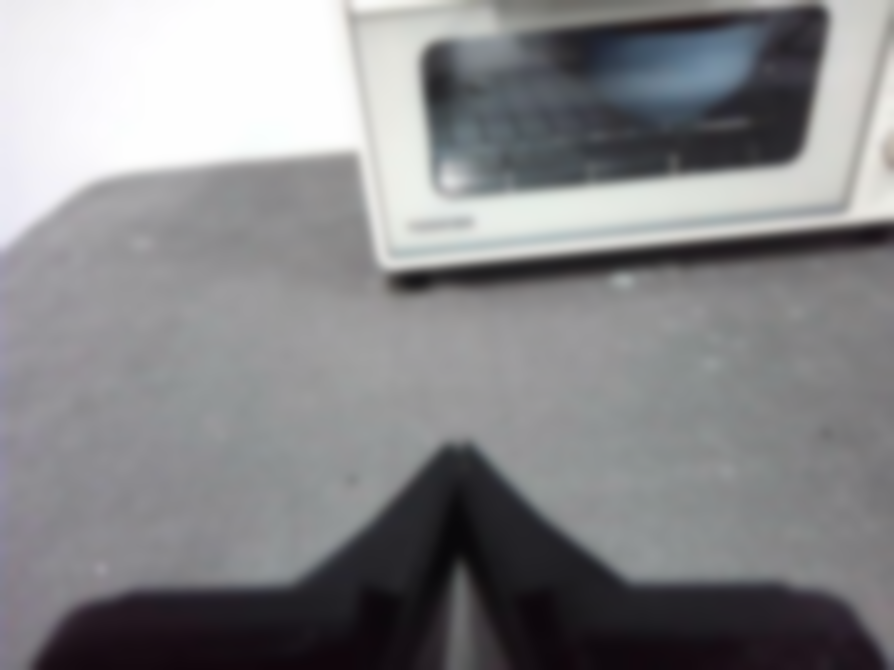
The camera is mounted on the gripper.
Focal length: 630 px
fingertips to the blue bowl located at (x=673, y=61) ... 31.6 centimeters.
